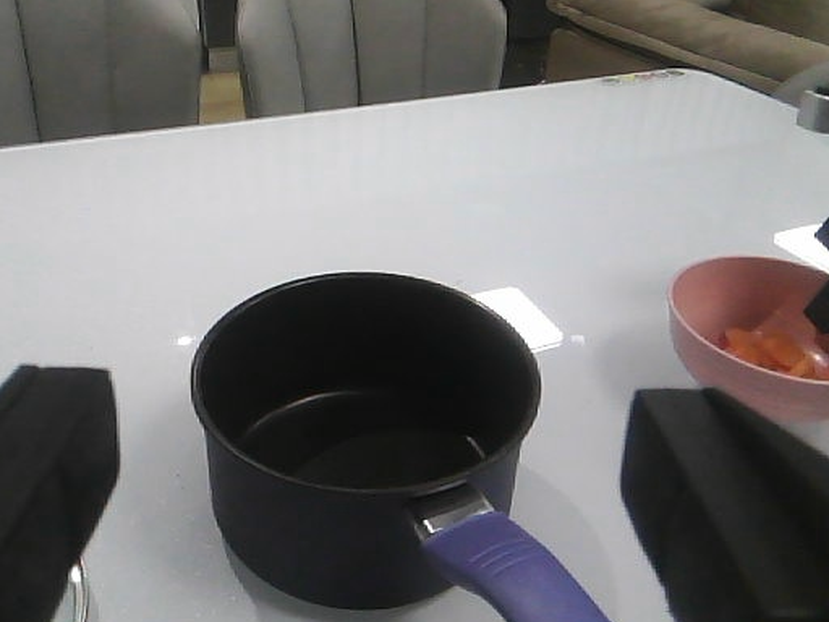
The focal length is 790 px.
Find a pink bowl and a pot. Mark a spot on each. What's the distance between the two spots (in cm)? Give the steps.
Pink bowl: pixel (719, 293), depth: about 52.1 cm
Pot: pixel (366, 402), depth: about 47.9 cm
Offset across the image: about 23.8 cm
Depth offset = 52.1 - 47.9 = 4.2 cm
Straight-line distance = sqrt(offset across the image^2 + depth offset^2) = sqrt(23.8^2 + 4.2^2) = 24.2 cm
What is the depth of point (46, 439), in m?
0.089
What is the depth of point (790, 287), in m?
0.517
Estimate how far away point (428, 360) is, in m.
0.456
